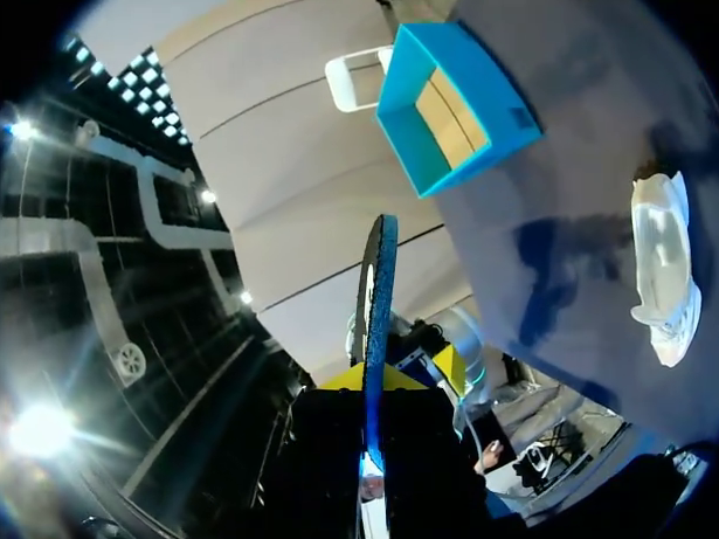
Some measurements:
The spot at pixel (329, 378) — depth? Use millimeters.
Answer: Approximately 2092 millimeters
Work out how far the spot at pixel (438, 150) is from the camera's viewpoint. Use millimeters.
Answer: Approximately 649 millimeters
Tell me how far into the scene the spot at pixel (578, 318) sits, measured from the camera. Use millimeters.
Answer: Approximately 377 millimeters
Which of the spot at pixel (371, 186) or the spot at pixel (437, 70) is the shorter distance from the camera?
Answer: The spot at pixel (437, 70)
